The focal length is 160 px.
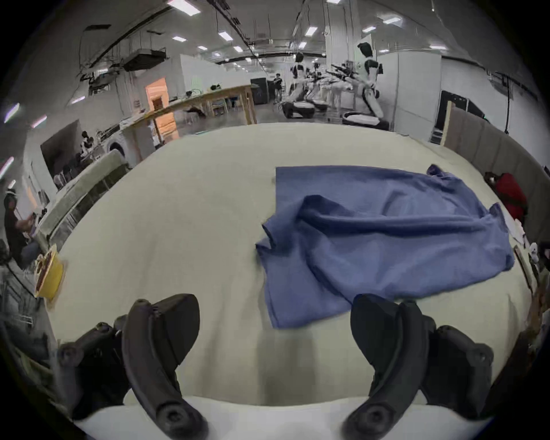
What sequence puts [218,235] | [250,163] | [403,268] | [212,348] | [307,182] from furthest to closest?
1. [250,163]
2. [307,182]
3. [218,235]
4. [403,268]
5. [212,348]

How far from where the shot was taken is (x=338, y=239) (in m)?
0.206

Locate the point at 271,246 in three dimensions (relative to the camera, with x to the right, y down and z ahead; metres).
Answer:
(-0.006, 0.033, 0.207)

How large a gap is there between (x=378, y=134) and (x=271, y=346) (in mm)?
936

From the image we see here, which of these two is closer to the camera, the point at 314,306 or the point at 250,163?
the point at 314,306

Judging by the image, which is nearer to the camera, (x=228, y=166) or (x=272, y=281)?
(x=272, y=281)

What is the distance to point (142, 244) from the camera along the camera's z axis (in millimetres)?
232

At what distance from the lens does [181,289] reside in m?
0.172

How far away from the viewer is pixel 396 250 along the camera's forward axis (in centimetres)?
18.1

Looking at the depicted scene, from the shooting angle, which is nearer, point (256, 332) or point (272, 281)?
point (256, 332)

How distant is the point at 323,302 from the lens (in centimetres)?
15.2

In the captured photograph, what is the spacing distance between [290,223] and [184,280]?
0.161 metres

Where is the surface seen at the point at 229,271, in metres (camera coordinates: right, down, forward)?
(-0.057, 0.062, 0.189)

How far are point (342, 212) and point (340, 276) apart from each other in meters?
0.100

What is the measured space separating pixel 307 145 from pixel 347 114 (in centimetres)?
224.9

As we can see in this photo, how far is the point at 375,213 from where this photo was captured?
0.230m

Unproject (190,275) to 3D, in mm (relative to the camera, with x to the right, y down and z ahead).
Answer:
(-112, 71, 187)

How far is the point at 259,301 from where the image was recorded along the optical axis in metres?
0.160

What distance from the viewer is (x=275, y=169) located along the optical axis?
37.1 cm

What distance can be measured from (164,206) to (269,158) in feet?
0.959

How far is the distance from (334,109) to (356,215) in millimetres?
4510

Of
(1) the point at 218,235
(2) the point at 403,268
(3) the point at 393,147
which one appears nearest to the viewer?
(2) the point at 403,268

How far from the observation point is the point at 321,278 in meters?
0.173
